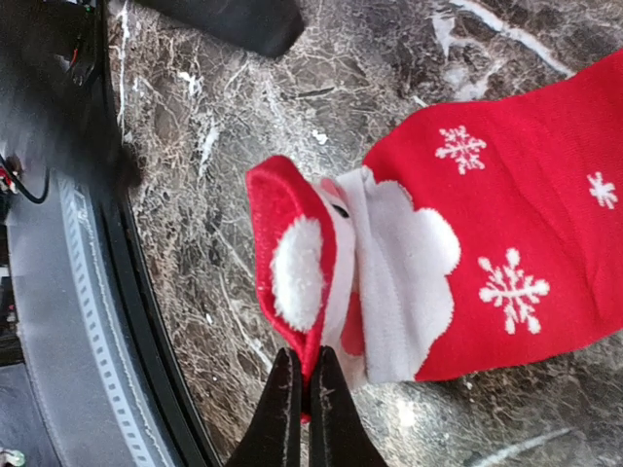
Camera distance of pixel (368,194)? Round it.
11 centimeters
i need the depth for pixel (247,333)
Round it.
15 centimeters
What's the camera depth reading for pixel (176,436)? Round it.
19 centimeters
I need the depth offset of pixel (186,451) relative to pixel (291,63), please. Round it.
4 centimeters
Work out which of pixel (236,40) and pixel (258,97) is closer to the camera.
Pixel (236,40)
How far off is pixel (236,40) from pixel (291,63)? Round it.
8 centimeters
